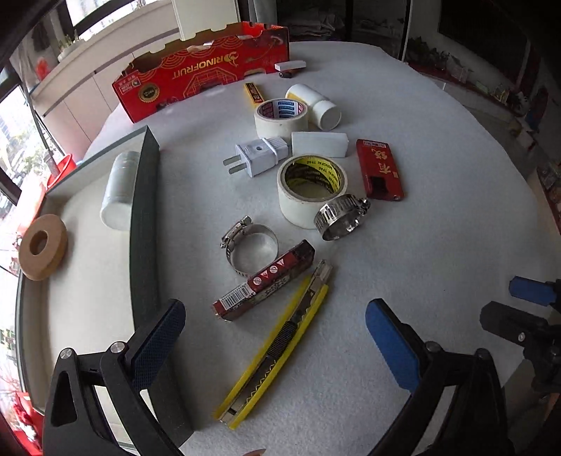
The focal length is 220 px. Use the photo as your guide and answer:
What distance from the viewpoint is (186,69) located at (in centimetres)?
23.1

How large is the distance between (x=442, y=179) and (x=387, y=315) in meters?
0.179

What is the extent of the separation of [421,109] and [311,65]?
21.8 cm

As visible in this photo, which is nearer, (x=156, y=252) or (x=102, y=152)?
(x=156, y=252)

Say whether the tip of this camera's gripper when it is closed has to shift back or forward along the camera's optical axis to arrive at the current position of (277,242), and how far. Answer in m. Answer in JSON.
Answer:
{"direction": "forward", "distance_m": 0.020}

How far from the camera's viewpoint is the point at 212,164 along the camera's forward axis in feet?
0.633

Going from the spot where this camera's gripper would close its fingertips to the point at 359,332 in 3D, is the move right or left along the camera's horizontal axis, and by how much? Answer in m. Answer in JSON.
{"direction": "right", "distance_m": 0.053}

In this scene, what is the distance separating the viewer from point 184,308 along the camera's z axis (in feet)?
0.354

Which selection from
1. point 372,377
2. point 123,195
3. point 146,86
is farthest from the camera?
point 146,86

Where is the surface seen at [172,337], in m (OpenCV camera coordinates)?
(-0.051, 0.049, 0.090)

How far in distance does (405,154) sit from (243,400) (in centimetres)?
25.9

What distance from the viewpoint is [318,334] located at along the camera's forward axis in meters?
0.122

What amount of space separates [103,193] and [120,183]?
3.56 inches

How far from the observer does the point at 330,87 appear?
256 millimetres

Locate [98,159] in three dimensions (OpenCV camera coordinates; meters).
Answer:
(-0.218, -0.099, 0.186)

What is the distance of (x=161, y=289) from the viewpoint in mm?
141

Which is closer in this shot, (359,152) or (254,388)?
(254,388)

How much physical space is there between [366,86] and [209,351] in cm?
39.7

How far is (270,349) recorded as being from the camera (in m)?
0.113

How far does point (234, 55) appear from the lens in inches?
9.53

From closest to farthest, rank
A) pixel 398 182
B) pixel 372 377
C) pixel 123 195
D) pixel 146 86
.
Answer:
pixel 372 377, pixel 123 195, pixel 398 182, pixel 146 86

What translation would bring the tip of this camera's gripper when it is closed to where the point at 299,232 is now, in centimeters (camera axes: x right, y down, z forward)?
(1.7, -4.0, 2.4)

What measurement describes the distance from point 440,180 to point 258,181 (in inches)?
7.33

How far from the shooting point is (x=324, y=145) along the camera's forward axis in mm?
172

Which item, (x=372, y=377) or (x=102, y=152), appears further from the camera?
(x=102, y=152)

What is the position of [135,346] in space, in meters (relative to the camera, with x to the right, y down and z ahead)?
(-0.055, 0.042, 0.063)

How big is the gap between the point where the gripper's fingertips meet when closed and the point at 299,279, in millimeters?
20
